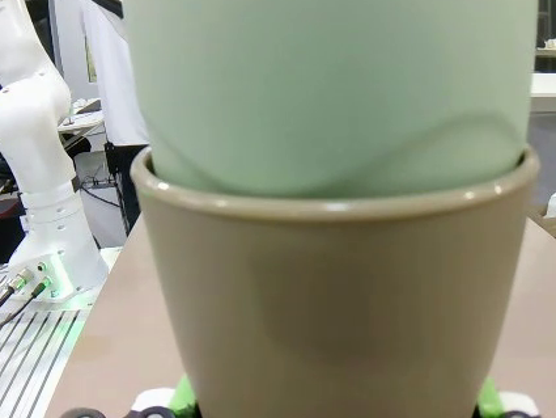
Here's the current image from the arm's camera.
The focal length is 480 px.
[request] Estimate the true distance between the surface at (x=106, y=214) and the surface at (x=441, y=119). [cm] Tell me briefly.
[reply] Somewhere around 258.0cm.
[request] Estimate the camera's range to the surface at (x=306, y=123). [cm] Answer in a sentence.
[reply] It's roughly 6.5cm from the lens.
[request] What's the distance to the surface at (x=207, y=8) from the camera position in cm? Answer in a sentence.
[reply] I'd estimate 6.2cm.
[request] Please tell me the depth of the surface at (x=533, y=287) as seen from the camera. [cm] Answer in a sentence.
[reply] The depth is 40.8cm.
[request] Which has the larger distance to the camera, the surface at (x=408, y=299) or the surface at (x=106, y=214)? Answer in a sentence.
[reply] I'd go with the surface at (x=106, y=214).
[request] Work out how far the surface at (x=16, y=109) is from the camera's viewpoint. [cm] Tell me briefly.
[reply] Around 69.0cm.
